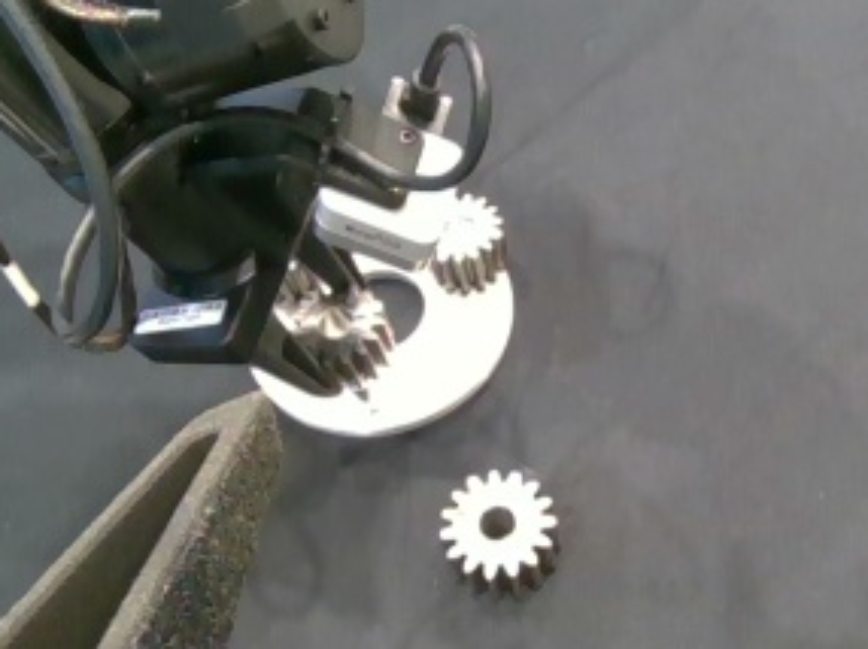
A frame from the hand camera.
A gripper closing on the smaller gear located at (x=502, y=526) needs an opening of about 2.0 in.
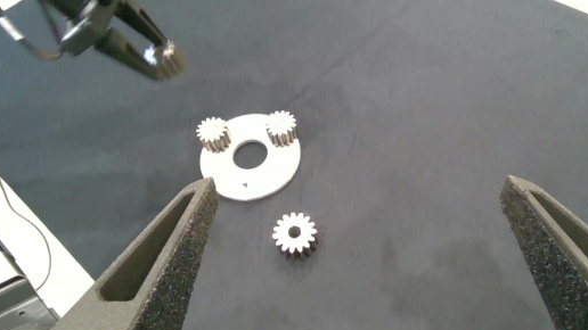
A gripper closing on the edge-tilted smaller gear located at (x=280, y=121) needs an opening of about 1.5 in.
